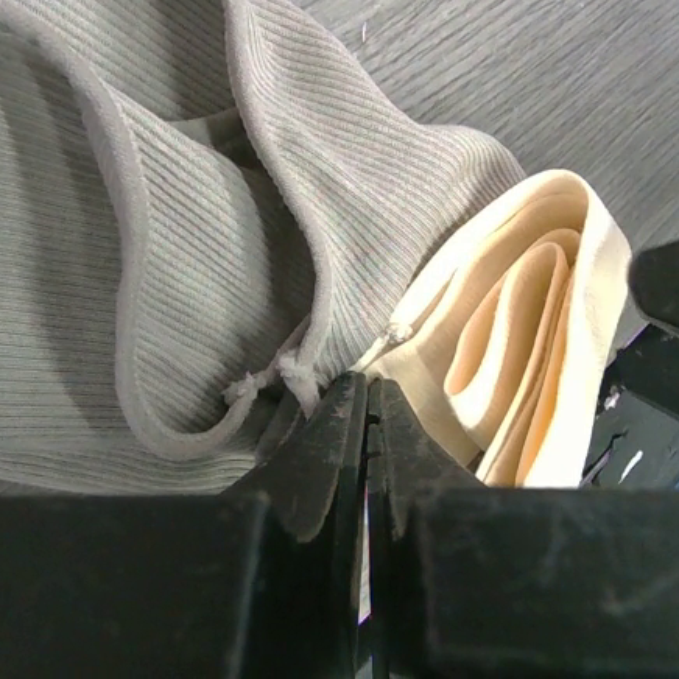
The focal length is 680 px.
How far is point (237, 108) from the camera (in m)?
0.12
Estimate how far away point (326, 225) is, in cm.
12.7
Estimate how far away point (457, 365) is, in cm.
14.2
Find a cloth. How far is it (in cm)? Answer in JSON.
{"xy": [496, 343], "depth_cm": 13.9}
